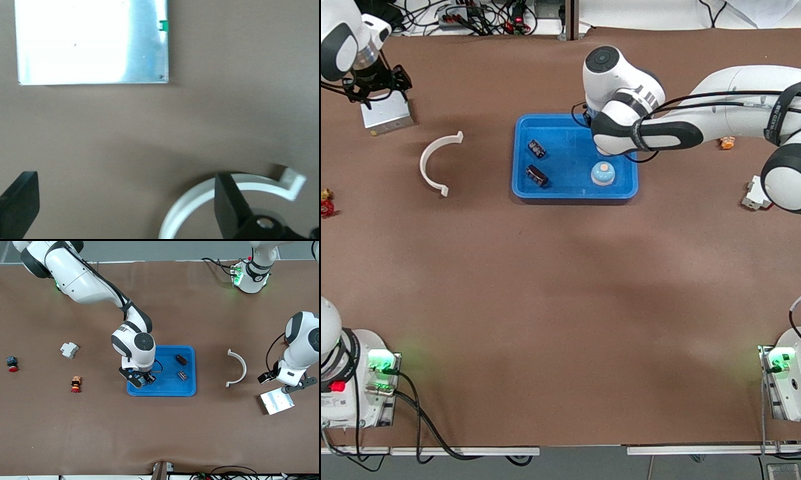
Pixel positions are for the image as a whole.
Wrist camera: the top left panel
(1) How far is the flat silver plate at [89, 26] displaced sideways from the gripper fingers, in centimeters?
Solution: 3.7 cm left
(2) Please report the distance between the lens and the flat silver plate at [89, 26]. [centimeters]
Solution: 25.3 cm
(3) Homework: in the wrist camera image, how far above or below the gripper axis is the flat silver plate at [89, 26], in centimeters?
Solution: 9.6 cm up
